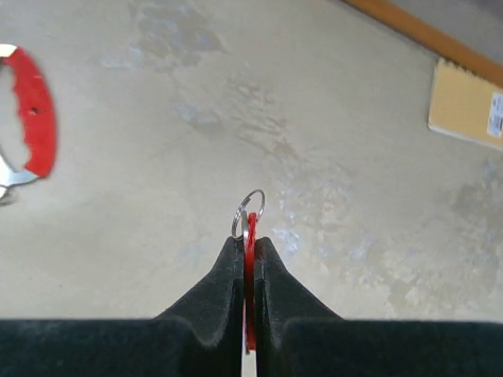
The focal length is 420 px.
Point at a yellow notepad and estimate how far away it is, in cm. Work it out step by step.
Location: (470, 109)
Edge pixels: (462, 137), (480, 77)
Span in pixels = √((480 − 462)² + (137 − 77)²) = 63 px
Actual span ≈ 7.4 cm
Depth = focal length × actual span ÷ span in pixels = 420 × 7.4 ÷ 63 = 49.3 cm
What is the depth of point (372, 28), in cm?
45.9
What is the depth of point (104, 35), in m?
0.394
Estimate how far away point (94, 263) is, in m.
0.369
